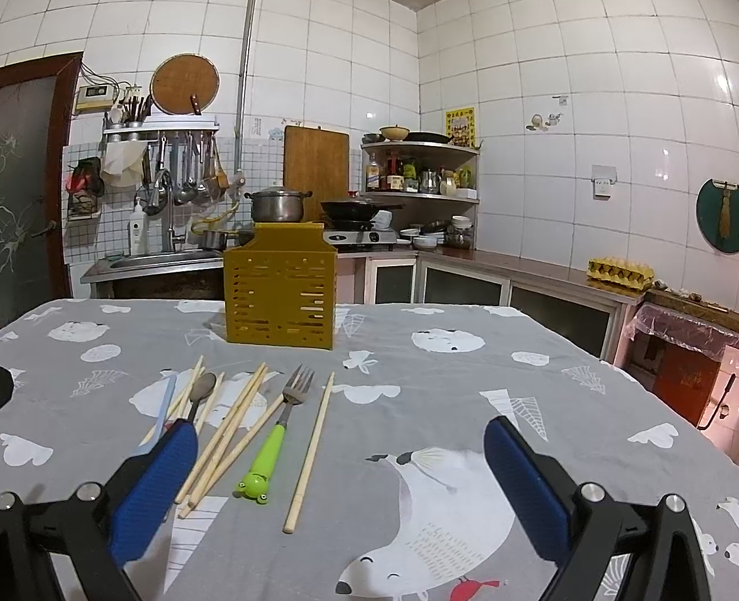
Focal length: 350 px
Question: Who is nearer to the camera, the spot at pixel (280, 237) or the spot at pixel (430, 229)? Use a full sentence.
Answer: Between the spot at pixel (280, 237) and the spot at pixel (430, 229), the one more in the foreground is the spot at pixel (280, 237).

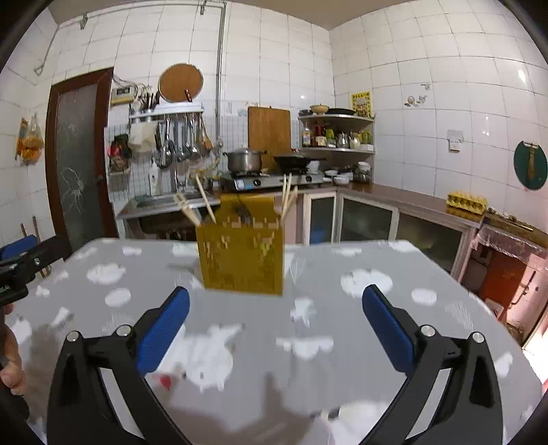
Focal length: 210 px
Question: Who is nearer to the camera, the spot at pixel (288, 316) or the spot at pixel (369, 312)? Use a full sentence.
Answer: Between the spot at pixel (288, 316) and the spot at pixel (369, 312), the one more in the foreground is the spot at pixel (369, 312).

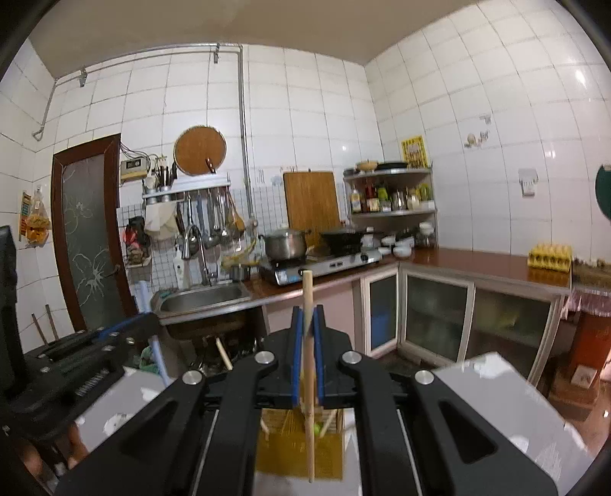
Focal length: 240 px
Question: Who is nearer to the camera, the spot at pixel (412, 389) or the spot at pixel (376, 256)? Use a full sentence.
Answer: Between the spot at pixel (412, 389) and the spot at pixel (376, 256), the one more in the foreground is the spot at pixel (412, 389).

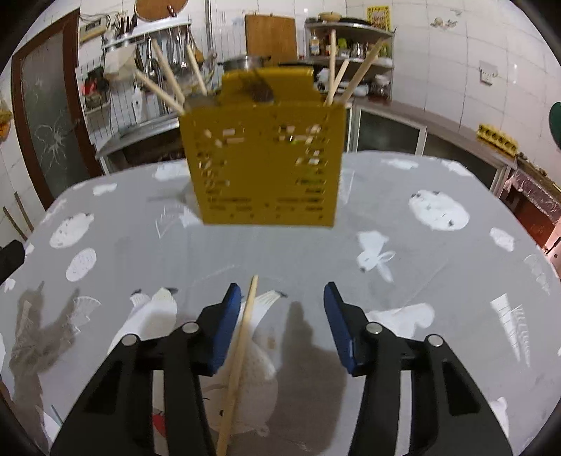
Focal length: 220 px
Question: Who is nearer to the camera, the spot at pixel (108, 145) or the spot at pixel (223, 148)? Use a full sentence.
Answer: Between the spot at pixel (108, 145) and the spot at pixel (223, 148), the one more in the foreground is the spot at pixel (223, 148).

